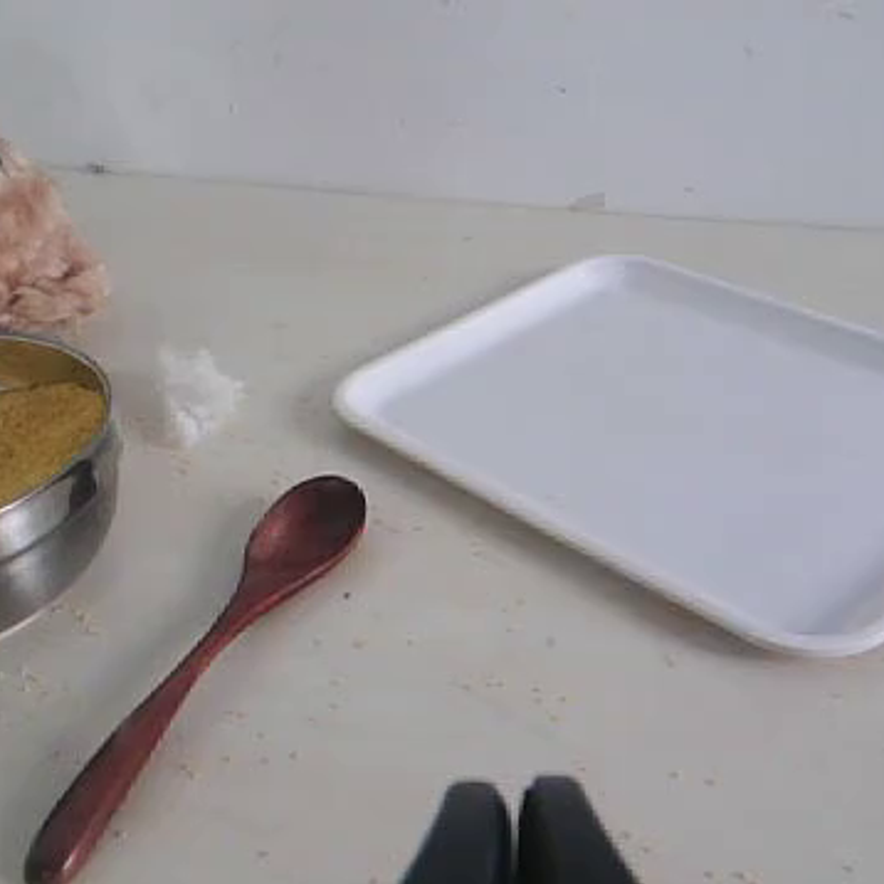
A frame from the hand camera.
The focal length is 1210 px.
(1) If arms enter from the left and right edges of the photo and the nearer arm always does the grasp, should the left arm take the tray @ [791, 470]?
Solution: no
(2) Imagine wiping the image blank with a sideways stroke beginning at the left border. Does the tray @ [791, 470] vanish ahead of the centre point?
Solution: no
